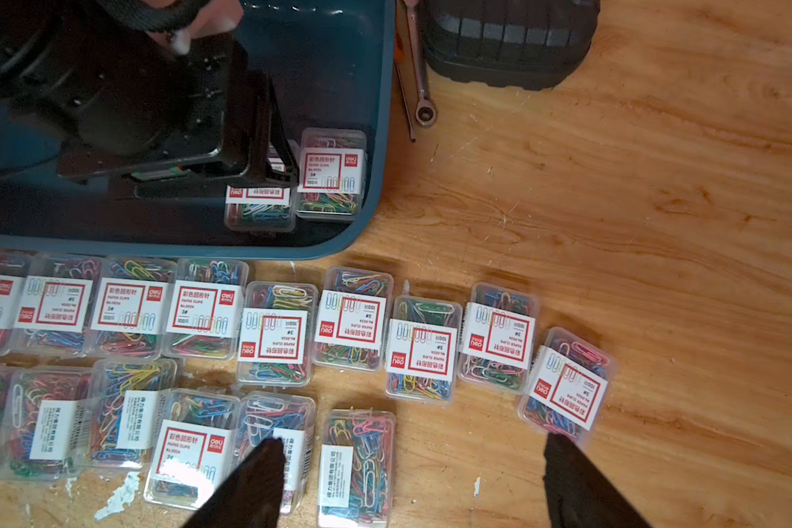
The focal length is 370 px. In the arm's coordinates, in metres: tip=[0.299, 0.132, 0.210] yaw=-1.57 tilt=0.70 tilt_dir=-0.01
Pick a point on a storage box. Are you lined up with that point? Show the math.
Storage box: pixel (311, 13)
Spot straight below the gripper: (414, 385)
Gap right in the image ≈ -0.100 m
Gap up in the image ≈ 0.306 m
Image right, in the arm's axes = (cos(yaw), sin(yaw)) = (cos(-1.57), sin(-1.57)) = (0.001, -1.000)
Image up, in the arm's axes = (-sin(yaw), cos(yaw)) = (1.000, 0.001)
Move = gap right × image right + gap up × image up = -0.100 × (0.001, -1.000) + 0.306 × (1.000, 0.001) = (0.306, 0.100) m
New position = tip + move = (0.299, 0.132) + (0.306, 0.100) = (0.605, 0.232) m
Distance to move = √(0.306² + 0.100²) = 0.322 m
Lined up (within 0.02 m)? 0.322 ≥ 0.02, so no
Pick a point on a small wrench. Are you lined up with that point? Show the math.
Small wrench: pixel (416, 50)
Spot straight below the gripper: (414, 385)
Gap right in the image ≈ -0.001 m
Gap up in the image ≈ 0.272 m
Image right, in the arm's axes = (cos(yaw), sin(yaw)) = (cos(-1.57), sin(-1.57)) = (0.001, -1.000)
Image up, in the arm's axes = (-sin(yaw), cos(yaw)) = (1.000, 0.001)
Move = gap right × image right + gap up × image up = -0.001 × (0.001, -1.000) + 0.272 × (1.000, 0.001) = (0.272, 0.001) m
New position = tip + move = (0.299, 0.132) + (0.272, 0.001) = (0.571, 0.133) m
Distance to move = √(0.272² + 0.001²) = 0.272 m
Lined up (within 0.02 m)? 0.272 ≥ 0.02, so no
